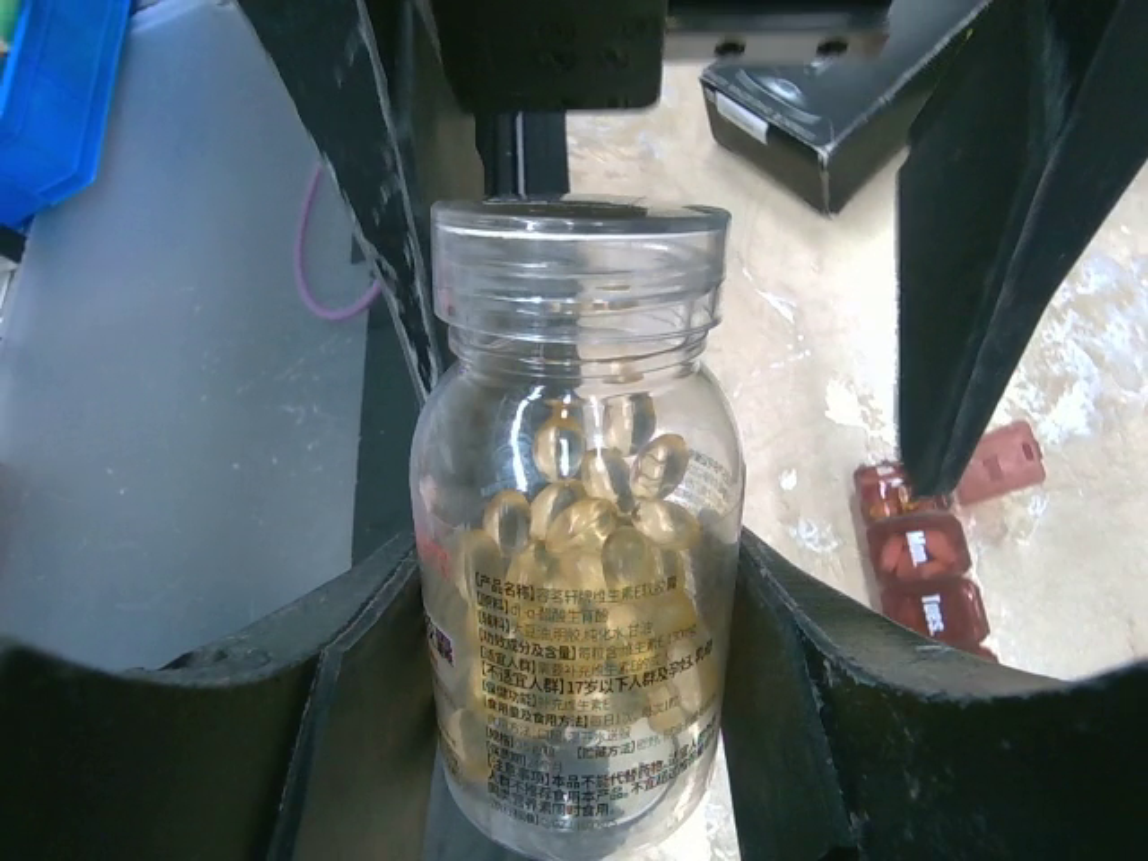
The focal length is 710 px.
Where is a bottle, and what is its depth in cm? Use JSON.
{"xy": [580, 474], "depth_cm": 9.3}
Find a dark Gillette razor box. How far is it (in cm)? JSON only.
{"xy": [818, 124], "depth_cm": 36.0}
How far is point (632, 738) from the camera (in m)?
0.102
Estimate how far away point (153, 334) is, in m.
0.561
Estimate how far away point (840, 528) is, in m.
0.344
